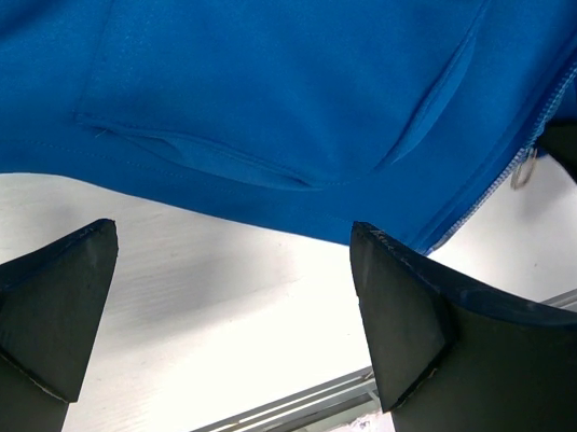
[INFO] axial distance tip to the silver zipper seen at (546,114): 2.8in
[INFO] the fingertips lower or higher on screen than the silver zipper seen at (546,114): Lower
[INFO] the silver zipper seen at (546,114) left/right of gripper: Right
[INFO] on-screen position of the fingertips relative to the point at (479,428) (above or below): Above
